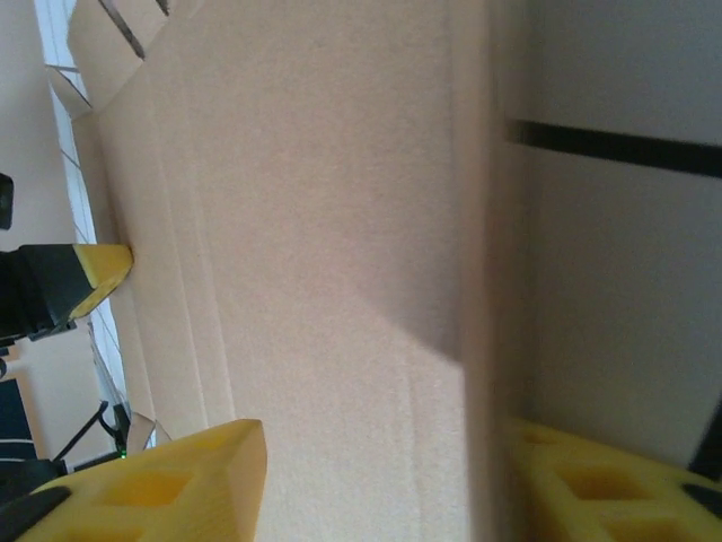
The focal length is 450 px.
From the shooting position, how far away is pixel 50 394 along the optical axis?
2.440 ft

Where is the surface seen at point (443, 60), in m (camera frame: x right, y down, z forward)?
(0.016, -0.043, 0.088)

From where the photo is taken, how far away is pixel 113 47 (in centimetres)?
25.3

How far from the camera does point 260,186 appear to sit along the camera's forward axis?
0.158 m

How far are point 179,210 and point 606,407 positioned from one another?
216 mm

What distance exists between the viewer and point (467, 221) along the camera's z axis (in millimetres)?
91

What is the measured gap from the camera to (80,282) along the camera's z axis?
0.311 m

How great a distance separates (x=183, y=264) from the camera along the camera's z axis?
0.807 feet

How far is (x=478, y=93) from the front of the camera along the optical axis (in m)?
0.083

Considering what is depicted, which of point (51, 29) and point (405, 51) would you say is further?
point (51, 29)

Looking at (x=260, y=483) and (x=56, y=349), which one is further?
(x=56, y=349)

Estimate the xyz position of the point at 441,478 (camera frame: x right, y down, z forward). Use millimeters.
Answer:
(21, 51, 112)

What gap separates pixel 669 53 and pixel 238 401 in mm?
209

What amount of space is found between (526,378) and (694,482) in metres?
0.030

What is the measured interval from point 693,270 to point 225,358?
200 mm

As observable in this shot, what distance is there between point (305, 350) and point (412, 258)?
0.066m

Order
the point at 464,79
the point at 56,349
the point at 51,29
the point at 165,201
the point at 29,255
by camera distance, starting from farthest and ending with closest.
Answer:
the point at 56,349 > the point at 51,29 > the point at 29,255 > the point at 165,201 > the point at 464,79

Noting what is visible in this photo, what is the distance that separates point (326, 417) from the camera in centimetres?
15.2

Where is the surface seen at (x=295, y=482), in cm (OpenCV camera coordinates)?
(-2.7, 8.6, 18.5)

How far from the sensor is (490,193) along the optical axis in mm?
86

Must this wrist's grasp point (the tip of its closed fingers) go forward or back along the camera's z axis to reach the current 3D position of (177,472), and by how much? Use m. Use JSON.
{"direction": "back", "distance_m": 0.023}

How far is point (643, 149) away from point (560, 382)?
0.139ft

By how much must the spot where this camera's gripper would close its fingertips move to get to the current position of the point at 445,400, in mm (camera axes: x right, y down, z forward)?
(18, -5, 13)

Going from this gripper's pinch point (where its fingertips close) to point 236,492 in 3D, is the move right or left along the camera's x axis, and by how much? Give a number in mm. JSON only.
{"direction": "left", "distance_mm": 23}

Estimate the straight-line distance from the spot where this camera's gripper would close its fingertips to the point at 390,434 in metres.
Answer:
0.034

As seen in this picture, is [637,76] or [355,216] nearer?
[637,76]

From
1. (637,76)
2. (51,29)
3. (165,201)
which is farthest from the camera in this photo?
(51,29)
